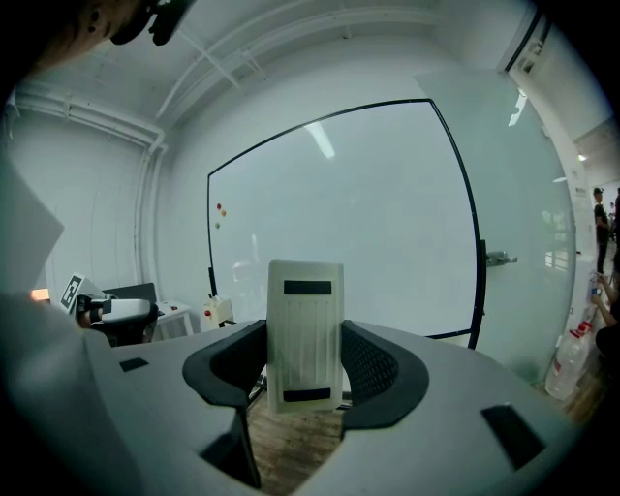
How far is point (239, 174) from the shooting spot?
2.119ft

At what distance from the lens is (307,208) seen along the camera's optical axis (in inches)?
20.70

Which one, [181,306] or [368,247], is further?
[181,306]

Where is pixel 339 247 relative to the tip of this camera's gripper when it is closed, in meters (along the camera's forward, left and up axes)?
(0.383, -0.109, 0.052)

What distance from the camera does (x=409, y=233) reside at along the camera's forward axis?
407 mm

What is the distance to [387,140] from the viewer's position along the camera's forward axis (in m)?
0.411

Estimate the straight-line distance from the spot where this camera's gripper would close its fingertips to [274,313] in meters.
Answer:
0.022

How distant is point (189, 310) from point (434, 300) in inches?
82.42

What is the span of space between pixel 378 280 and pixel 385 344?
1.415 feet

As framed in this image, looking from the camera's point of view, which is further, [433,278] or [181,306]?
[181,306]

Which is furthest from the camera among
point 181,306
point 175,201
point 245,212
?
point 175,201

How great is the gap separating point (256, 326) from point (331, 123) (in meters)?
0.677

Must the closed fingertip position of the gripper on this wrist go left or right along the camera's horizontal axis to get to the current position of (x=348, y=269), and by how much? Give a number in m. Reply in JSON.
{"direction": "right", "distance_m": 0.138}

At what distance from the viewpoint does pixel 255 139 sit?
3.285 feet

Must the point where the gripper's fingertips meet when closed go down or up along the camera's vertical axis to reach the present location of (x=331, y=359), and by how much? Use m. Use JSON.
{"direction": "down", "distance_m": 0.031}

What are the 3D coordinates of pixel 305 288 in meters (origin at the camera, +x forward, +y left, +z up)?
(0.099, 0.003, -0.028)

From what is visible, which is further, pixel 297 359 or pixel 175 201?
pixel 175 201

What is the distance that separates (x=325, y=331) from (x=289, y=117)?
133.3 cm

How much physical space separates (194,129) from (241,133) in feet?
3.851

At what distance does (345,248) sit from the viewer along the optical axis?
48.2cm

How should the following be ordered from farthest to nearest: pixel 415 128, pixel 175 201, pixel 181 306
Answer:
pixel 175 201 → pixel 181 306 → pixel 415 128

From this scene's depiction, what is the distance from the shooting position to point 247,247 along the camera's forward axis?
0.636m

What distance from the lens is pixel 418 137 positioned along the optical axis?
0.369 m

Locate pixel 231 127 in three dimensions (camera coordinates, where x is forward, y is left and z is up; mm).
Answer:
(1105, 770, 1179)

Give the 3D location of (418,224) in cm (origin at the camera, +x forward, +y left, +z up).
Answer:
(39.6, -34.0, 7.2)

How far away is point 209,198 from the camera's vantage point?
2.427 ft

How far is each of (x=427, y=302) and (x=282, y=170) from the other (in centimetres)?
72.6
